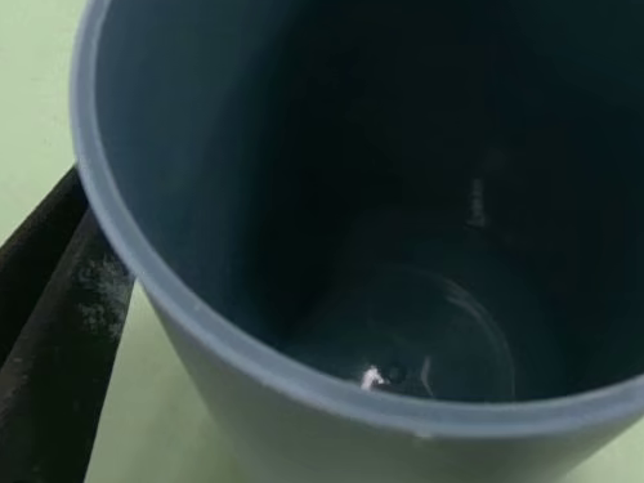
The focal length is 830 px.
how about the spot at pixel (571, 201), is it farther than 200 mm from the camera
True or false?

false

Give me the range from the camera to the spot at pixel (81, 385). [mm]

94 mm

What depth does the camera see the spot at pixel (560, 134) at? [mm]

123 mm

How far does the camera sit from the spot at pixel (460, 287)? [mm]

160 mm

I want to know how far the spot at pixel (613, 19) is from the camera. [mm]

103 mm

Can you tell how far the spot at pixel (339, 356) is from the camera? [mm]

159 mm

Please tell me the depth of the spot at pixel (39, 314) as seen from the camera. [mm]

87 mm

